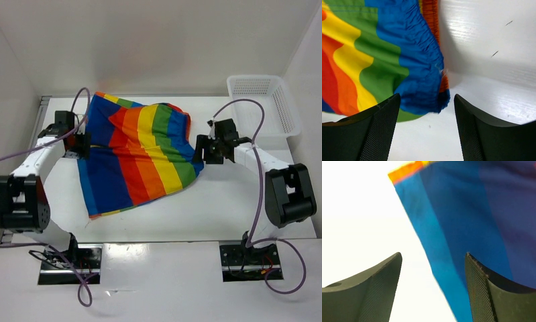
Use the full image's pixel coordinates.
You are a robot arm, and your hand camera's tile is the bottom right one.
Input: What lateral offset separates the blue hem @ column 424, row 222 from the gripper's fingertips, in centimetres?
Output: left: 1.5 centimetres
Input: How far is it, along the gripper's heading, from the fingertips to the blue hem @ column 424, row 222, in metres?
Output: ~0.075 metres
